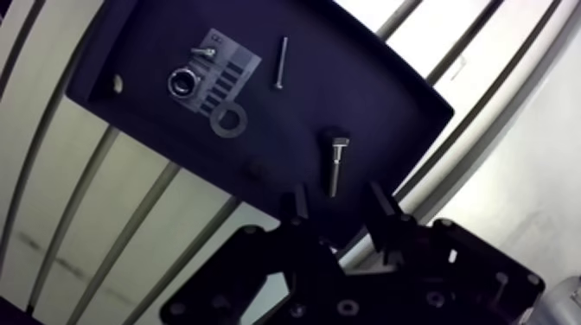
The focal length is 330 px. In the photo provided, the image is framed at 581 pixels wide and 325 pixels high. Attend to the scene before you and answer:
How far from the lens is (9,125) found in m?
0.192

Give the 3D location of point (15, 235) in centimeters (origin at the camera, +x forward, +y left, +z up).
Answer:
(23.1, 24.3, -6.4)

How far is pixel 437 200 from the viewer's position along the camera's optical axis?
24.9 cm

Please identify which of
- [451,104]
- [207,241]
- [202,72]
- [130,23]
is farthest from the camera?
[207,241]

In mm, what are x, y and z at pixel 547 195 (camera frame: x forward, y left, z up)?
(258, -279, -31)

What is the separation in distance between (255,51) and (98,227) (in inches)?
7.13

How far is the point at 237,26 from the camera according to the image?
18.4cm

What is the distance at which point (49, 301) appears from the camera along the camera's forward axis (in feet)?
0.872

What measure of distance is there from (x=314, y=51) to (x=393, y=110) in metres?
0.068

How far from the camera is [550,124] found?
0.743 ft

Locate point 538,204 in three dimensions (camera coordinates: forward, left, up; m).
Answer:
(0.260, -0.266, -0.039)

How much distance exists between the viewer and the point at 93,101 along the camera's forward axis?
0.171 meters

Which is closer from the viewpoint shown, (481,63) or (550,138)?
(481,63)

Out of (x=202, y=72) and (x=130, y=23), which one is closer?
(x=130, y=23)

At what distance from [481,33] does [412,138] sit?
10.2cm

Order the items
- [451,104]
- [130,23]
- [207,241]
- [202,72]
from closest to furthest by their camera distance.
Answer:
[130,23], [202,72], [451,104], [207,241]

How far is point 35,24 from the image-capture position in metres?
0.167

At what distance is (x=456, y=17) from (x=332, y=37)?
0.324 ft

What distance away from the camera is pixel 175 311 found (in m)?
0.087

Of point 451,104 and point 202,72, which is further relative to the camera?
point 451,104

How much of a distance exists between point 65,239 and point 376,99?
27.1 cm

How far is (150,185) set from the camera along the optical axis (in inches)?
8.86

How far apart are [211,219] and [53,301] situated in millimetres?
210
